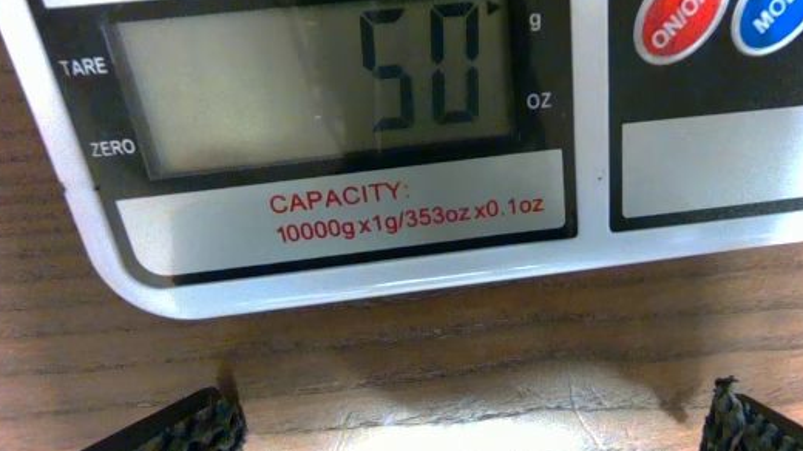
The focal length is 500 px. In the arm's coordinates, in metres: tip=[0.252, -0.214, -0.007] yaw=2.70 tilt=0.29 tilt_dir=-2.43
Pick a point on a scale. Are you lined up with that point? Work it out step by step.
Scale: at (780, 162)
Going straight down, the gripper lands at: (465, 404)
Offset right in the image ≈ 0.049 m
Offset up in the image ≈ 0.049 m
Image right, in the arm's axes = (cos(yaw), sin(yaw)) = (cos(2.70), sin(2.70)) = (-0.904, 0.427)
Image up, in the arm's axes = (-sin(yaw), cos(yaw)) = (-0.427, -0.904)
Move = offset right × image right + offset up × image up = 0.049 × (-0.904, 0.427) + 0.049 × (-0.427, -0.904) = (-0.065, -0.023) m
Goal = tip + move = (0.252, -0.214) + (-0.065, -0.023) = (0.187, -0.237) m
Distance to move = √((-0.065)² + (-0.023)²) = 0.069 m
Lined up (within 0.02 m)? 0.069 ≥ 0.02, so no
